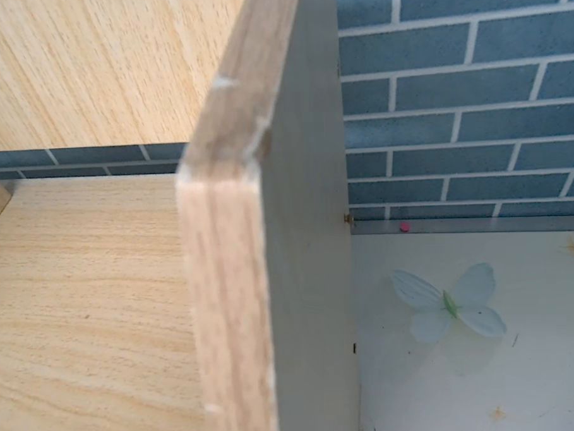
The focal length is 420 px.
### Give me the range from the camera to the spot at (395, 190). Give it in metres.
0.508 m

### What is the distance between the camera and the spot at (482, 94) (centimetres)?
41.5 cm

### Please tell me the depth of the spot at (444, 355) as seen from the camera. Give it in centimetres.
41.1 cm

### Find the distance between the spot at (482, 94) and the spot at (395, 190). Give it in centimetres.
13.4 cm

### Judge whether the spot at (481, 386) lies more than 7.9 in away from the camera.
yes

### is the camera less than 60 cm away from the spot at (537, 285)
yes

